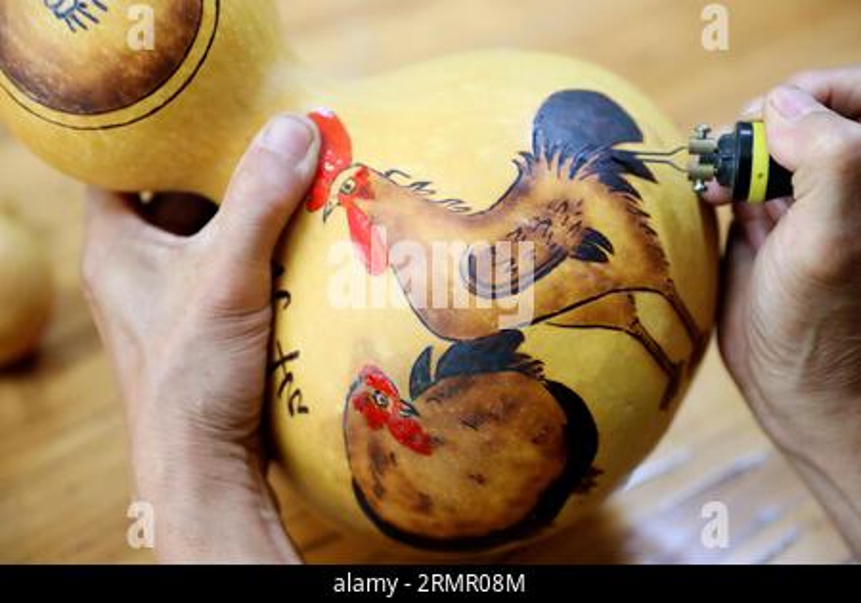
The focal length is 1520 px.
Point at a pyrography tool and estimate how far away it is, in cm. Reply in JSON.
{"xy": [729, 163], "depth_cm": 57.0}
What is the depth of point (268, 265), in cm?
60.7
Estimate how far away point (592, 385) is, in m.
0.58
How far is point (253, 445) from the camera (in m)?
0.64
